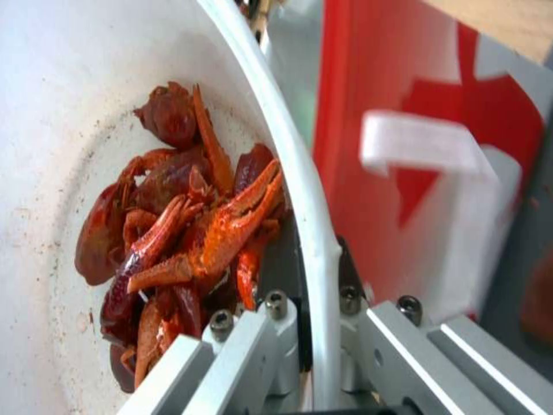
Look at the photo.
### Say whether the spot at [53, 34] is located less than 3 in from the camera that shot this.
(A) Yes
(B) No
B

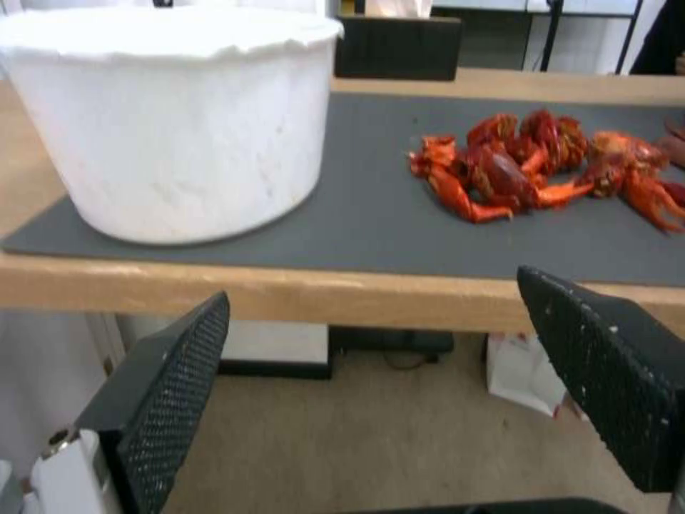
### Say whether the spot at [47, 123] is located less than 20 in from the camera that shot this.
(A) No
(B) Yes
B

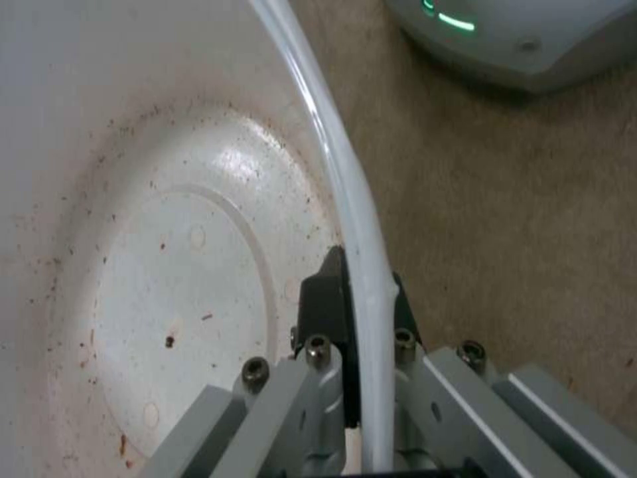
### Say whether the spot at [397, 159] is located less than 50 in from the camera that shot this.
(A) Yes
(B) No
A

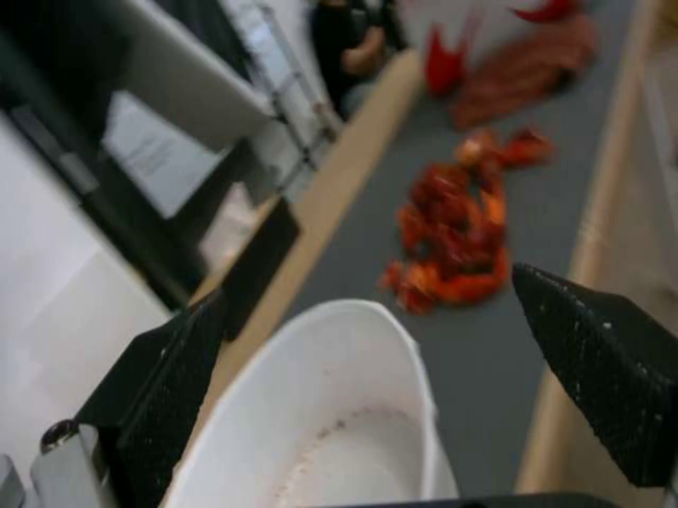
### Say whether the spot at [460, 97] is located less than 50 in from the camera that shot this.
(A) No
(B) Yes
B

